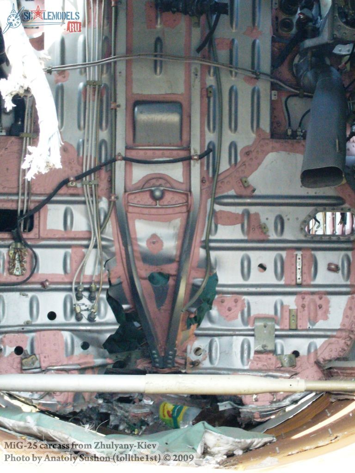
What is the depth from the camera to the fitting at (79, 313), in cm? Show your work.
Edges: (77, 303), (79, 321)
Physical span across the view ≈ 5.0 cm
Span in pixels = √((79 − 77)² + (321 − 303)²) = 18 px
Focal length ≈ 1290 px
Distance from the camera = focal length × physical span / span in pixels = 1290 × 5.0 / 18 = 358.3 cm
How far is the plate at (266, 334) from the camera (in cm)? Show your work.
Edges: (264, 317), (264, 352)
Physical span across the view ≈ 9.9 cm
Span in pixels = 352 − 317 = 35 px
Distance from the camera = focal length × physical span / span in pixels = 1290 × 9.9 / 35 = 364.9 cm
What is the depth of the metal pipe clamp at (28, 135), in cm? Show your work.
Edges: (19, 134), (37, 136)
Physical span across the view ≈ 4.9 cm
Span in pixels = √((37 − 19)² + (136 − 134)²) = 18 px
Distance from the camera = focal length × physical span / span in pixels = 1290 × 4.9 / 18 = 351.2 cm
